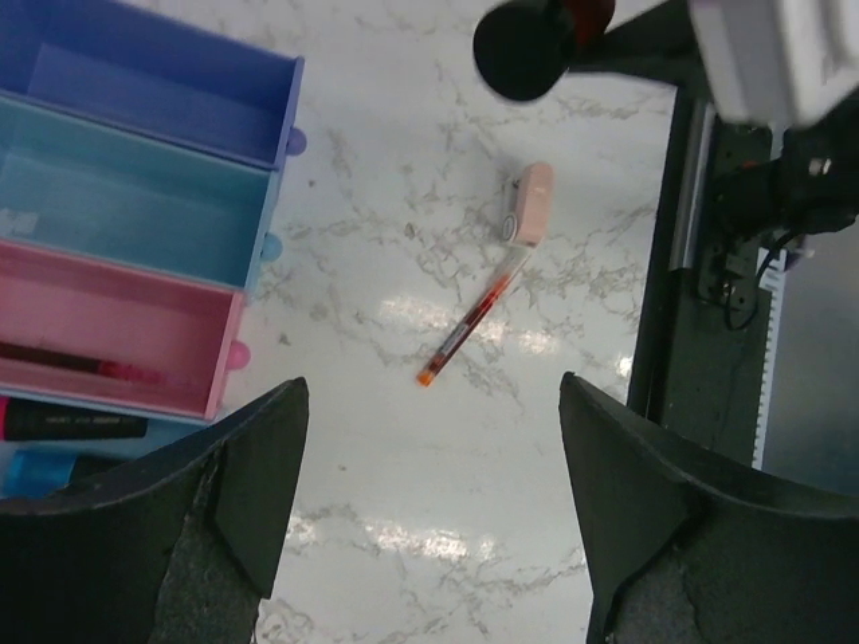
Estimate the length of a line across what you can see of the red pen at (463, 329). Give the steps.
True size ≈ 14.3 cm
Edges: (422, 384), (525, 249)
Apparent size = √((525 − 422)² + (384 − 249)²) = 170 px
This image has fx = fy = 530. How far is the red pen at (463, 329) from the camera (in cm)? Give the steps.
Depth = focal length × true size / apparent size = 530 × 14.3 / 170 = 44.6 cm
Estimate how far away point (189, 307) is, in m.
0.357
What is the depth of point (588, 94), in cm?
48.3
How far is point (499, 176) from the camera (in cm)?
44.6
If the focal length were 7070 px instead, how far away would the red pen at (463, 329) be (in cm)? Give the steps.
Depth = focal length × true size / apparent size = 7070 × 14.3 / 170 = 594.7 cm
